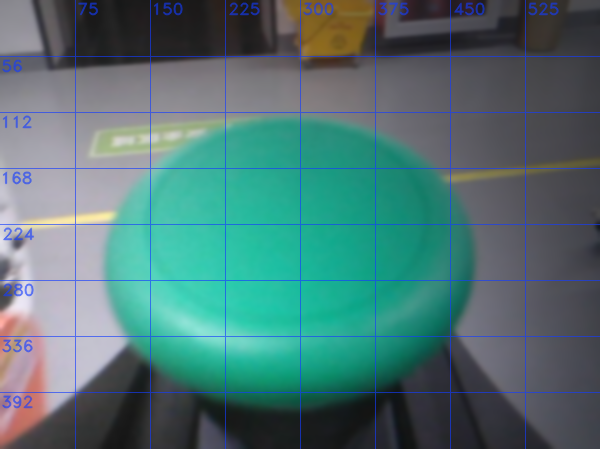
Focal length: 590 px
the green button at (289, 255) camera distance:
73mm
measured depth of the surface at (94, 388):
94mm
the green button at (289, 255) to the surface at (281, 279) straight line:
4mm
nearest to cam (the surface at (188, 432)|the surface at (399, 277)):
The surface at (399, 277)
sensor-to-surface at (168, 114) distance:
2906mm
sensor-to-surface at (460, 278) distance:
70mm
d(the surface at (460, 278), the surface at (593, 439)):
1489mm
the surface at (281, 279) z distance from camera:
70mm
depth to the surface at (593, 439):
1339mm
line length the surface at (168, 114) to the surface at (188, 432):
2939mm
